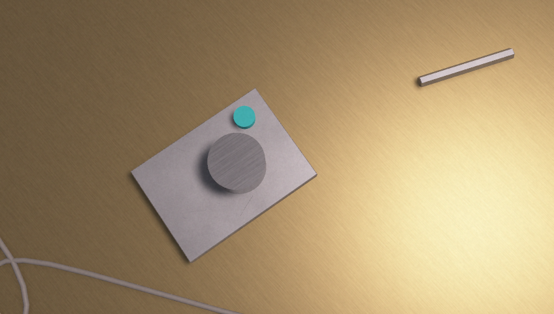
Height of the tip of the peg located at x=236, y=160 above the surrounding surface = 2.4 centimeters
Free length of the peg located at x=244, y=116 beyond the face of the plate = 0.7 centimeters
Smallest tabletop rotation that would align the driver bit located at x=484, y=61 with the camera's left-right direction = 18 deg
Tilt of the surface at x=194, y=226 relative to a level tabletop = 0 deg
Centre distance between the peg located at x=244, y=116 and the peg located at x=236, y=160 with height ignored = 3.6 centimeters
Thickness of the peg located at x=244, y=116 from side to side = 1.6 centimeters
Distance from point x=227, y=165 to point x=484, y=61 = 20.7 centimeters
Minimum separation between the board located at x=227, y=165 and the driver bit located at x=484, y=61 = 10.3 centimeters
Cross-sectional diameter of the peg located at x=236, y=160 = 3.9 centimeters
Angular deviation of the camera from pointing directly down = 11 deg
